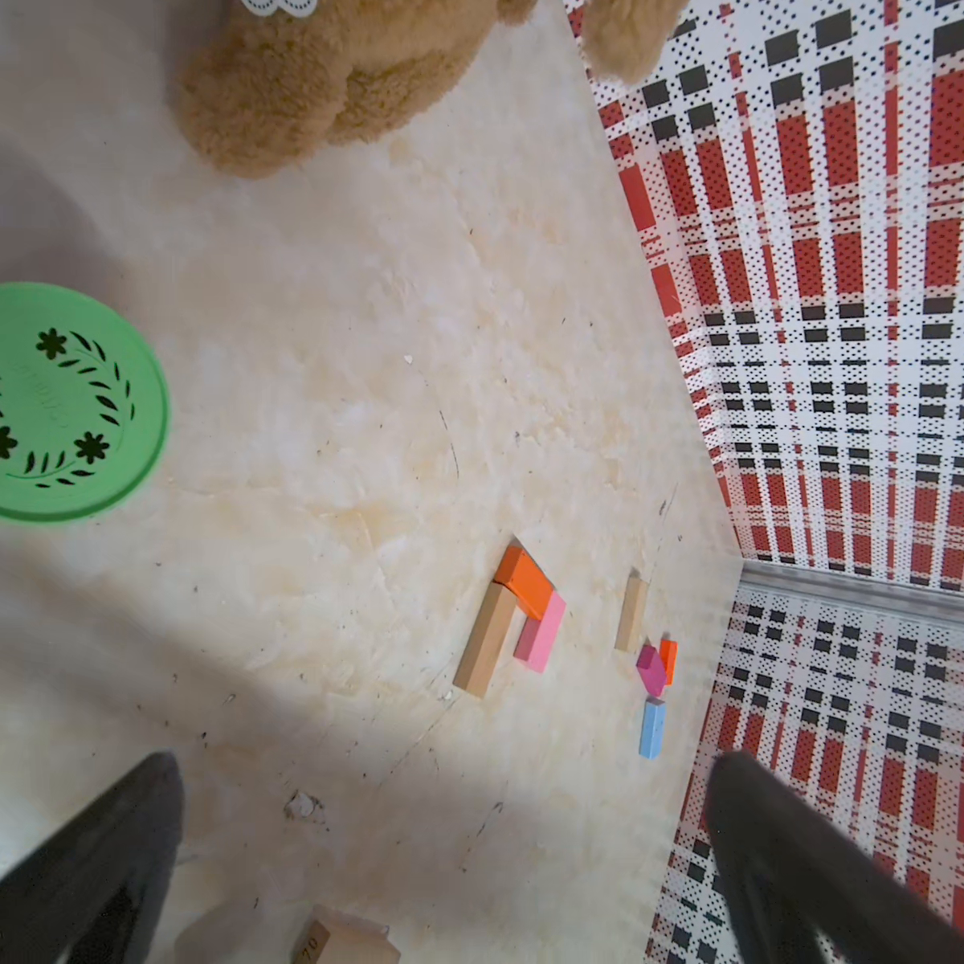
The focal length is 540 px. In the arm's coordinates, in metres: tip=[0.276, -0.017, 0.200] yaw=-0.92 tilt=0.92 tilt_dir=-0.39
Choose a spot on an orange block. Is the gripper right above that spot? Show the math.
Orange block: pixel (518, 573)
Spot straight below the gripper: (95, 595)
Offset right in the picture ≈ 0.277 m
Offset up in the picture ≈ -0.035 m (measured parallel to the ground, though from here the point appears above the landing spot)
Picture right, in the arm's axes = (cos(yaw), sin(yaw)) = (cos(-0.92), sin(-0.92)) = (0.606, -0.796)
Picture up, in the arm's axes = (-sin(yaw), cos(yaw)) = (0.796, 0.606)
Move = offset right · picture right + offset up · picture up = 0.277 · (0.606, -0.796) + (-0.035) · (0.796, 0.606) = (0.140, -0.242) m
Target = tip + move = (0.276, -0.017) + (0.140, -0.242) = (0.416, -0.259) m
Distance to move = √(0.140² + (-0.242)²) = 0.280 m
Lined up (within 0.02 m)? 0.280 ≥ 0.02, so no
